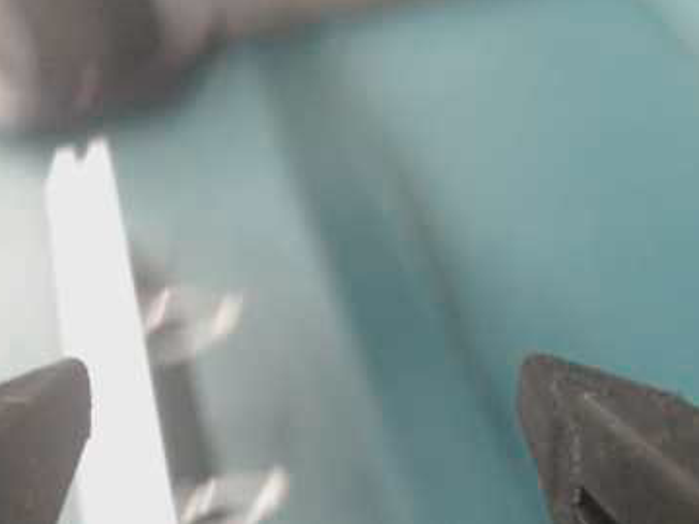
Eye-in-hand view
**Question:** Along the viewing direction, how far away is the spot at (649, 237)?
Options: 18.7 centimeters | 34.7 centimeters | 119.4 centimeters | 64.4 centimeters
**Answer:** 64.4 centimeters

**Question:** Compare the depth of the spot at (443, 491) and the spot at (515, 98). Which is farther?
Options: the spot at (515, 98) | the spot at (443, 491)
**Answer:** the spot at (515, 98)

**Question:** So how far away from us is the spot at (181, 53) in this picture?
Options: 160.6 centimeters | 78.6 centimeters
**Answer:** 78.6 centimeters

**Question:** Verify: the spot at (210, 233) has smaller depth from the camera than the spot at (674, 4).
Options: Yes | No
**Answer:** Yes

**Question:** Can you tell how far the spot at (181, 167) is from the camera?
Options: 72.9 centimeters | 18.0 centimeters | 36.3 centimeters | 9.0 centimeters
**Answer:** 72.9 centimeters

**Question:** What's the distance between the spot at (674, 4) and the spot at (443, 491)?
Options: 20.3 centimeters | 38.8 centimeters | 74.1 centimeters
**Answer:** 38.8 centimeters

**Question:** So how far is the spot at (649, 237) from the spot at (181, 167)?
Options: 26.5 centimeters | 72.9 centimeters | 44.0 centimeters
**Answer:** 26.5 centimeters

